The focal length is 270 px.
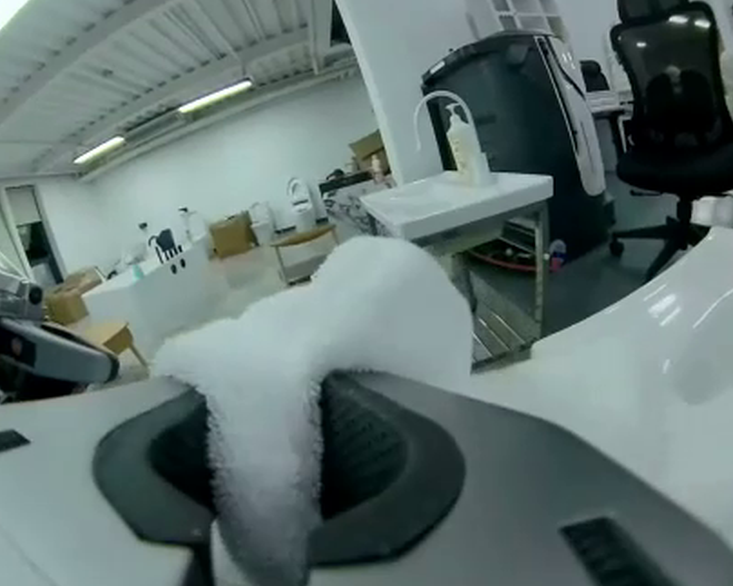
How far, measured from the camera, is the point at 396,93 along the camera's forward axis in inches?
48.91

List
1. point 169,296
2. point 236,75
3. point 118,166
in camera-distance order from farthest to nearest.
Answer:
point 118,166, point 236,75, point 169,296

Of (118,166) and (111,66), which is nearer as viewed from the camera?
(111,66)

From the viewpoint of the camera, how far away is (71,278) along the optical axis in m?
2.738

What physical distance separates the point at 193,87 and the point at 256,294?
3.114 meters

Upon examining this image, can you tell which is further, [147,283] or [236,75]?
[236,75]

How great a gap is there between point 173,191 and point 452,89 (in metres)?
5.276

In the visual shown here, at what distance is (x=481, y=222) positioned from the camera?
2.429 ft

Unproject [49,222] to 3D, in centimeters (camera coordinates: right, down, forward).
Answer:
(-574.2, -95.4, 277.6)

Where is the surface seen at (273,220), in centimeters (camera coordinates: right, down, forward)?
(-173.1, -134.3, 480.6)

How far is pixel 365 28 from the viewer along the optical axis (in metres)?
1.065

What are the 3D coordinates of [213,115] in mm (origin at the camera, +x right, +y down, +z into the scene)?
(-2553, -3053, 3537)

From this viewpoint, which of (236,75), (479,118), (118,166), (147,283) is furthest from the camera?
(118,166)

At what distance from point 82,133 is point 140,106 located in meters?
1.274

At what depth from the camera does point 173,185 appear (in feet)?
13.540

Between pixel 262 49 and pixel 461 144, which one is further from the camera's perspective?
pixel 262 49

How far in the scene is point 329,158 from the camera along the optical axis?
456.7cm

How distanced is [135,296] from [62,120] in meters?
3.119

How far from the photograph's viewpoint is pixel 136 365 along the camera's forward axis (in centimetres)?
170.0

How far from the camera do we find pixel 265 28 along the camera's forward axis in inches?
83.54

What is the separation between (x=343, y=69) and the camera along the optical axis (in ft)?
11.855

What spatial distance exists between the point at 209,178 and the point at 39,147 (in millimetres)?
3173

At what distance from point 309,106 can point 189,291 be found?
3842 millimetres
